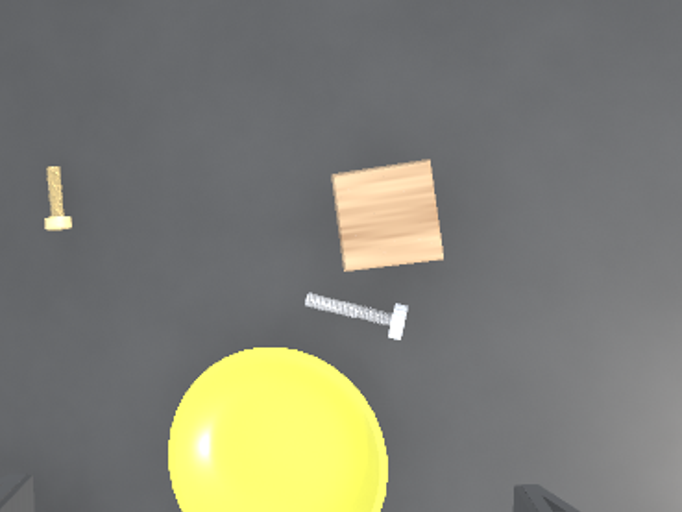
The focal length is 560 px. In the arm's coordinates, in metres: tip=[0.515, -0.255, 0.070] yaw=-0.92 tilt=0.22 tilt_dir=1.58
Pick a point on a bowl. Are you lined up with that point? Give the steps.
Bowl: at (278, 463)
Spot straight below the gripper: (343, 382)
Error right in the image ≈ -0.029 m
Error up in the image ≈ -0.040 m
Image right, in the arm's axes = (cos(yaw), sin(yaw)) = (cos(-0.92), sin(-0.92)) = (0.606, -0.796)
Image up, in the arm's axes = (-sin(yaw), cos(yaw)) = (0.796, 0.606)
Move = error right × image right + error up × image up = -0.029 × (0.606, -0.796) + (-0.040) × (0.796, 0.606) = (-0.049, -0.001) m
Goal = tip + move = (0.515, -0.255) + (-0.049, -0.001) = (0.466, -0.256) m
Length of the move = √((-0.049)² + (-0.001)²) = 0.049 m
Lined up (within 0.02 m)? 0.049 ≥ 0.02, so no
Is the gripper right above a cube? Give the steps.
Cube: at (387, 215)
Spot straight below the gripper: (343, 382)
Error right in the image ≈ 0.018 m
Error up in the image ≈ 0.065 m
Image right, in the arm's axes = (cos(yaw), sin(yaw)) = (cos(-0.92), sin(-0.92)) = (0.606, -0.796)
Image up, in the arm's axes = (-sin(yaw), cos(yaw)) = (0.796, 0.606)
Move = error right × image right + error up × image up = 0.018 × (0.606, -0.796) + 0.065 × (0.796, 0.606) = (0.063, 0.025) m
Goal = tip + move = (0.515, -0.255) + (0.063, 0.025) = (0.578, -0.230) m
Length of the move = √(0.063² + 0.025²) = 0.068 m
Lined up (within 0.02 m)? 0.068 ≥ 0.02, so no
